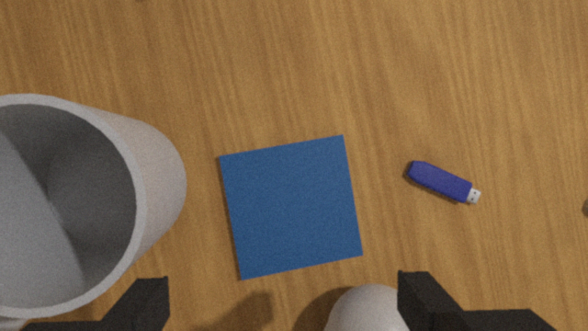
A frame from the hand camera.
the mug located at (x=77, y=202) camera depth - 194 millimeters.
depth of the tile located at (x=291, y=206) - 206 millimeters.
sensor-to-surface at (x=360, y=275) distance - 216 millimeters.
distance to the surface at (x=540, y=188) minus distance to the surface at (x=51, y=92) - 31 millimeters.
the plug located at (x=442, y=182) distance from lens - 213 millimeters.
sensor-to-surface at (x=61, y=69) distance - 195 millimeters.
